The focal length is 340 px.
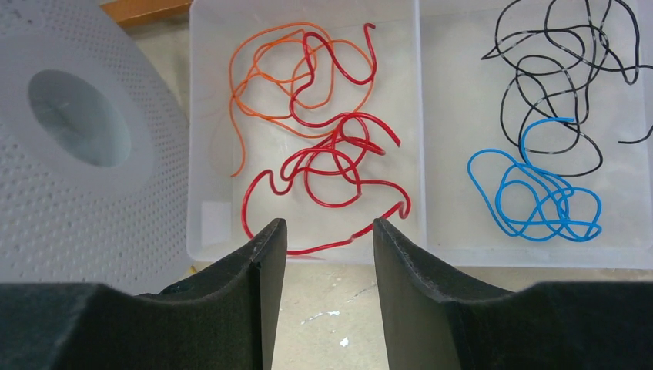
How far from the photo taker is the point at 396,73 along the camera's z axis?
0.240m

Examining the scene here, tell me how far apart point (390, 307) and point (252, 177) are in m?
0.179

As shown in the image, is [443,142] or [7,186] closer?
[7,186]

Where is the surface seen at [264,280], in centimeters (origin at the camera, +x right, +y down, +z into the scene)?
(-2.0, 2.7, 10.0)

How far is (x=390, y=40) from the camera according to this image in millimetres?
240

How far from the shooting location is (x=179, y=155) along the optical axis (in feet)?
0.775

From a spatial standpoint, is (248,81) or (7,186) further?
(248,81)

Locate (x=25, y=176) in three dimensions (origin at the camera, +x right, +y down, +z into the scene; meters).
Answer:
(-0.127, -0.006, 0.137)

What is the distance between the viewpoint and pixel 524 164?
21.5 centimetres

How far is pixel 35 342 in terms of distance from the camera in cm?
3.1

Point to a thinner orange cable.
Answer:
[233,92]

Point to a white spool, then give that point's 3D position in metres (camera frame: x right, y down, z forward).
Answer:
[76,185], at (-0.123, -0.002, 0.158)

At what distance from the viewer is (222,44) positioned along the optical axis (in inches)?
9.70

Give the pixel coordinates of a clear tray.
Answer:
[419,92]

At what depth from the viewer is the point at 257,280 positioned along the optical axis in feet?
0.298

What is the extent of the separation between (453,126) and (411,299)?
17.7cm

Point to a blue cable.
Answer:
[539, 196]

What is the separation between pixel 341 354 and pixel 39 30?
26.2cm

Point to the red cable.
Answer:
(327, 172)

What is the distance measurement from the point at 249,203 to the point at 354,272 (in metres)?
0.096

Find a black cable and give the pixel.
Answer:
[564,70]

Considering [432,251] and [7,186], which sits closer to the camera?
[7,186]

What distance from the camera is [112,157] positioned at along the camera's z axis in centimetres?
19.2
